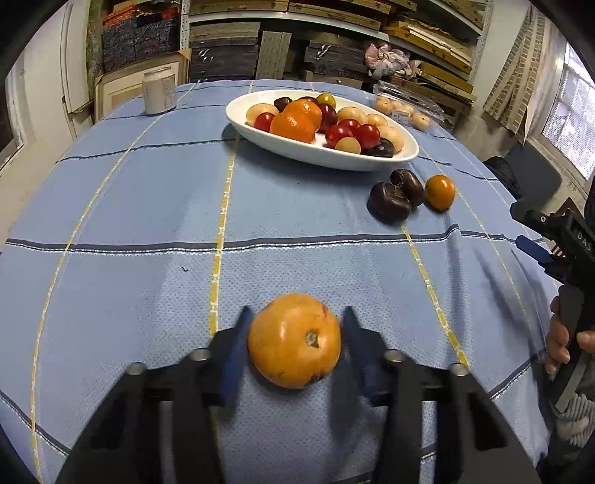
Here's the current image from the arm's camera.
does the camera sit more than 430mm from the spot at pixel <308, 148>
no
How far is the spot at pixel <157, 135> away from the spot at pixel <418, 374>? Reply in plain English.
Looks like 373mm.
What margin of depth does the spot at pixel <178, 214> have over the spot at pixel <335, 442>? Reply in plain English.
Roughly 78mm.
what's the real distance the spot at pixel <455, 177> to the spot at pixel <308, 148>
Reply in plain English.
Around 279mm, point to point.
